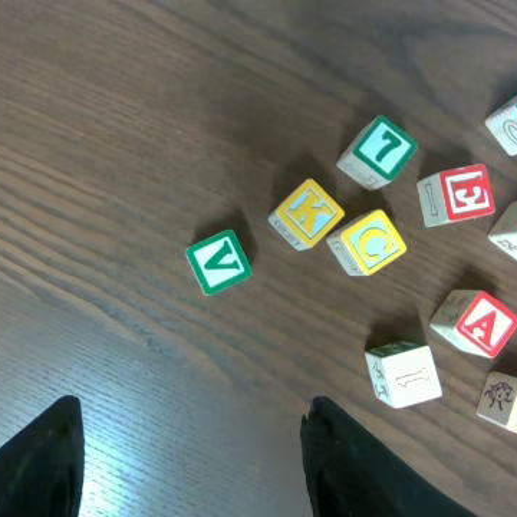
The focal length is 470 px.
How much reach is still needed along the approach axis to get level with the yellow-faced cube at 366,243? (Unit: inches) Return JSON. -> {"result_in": 7.0}
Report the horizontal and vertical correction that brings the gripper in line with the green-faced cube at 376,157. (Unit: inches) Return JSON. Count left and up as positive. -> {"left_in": -4.3, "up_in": 0.2}
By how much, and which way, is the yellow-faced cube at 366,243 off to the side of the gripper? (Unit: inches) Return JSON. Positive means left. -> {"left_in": -4.1}
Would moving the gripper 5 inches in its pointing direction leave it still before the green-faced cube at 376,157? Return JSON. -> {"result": true}
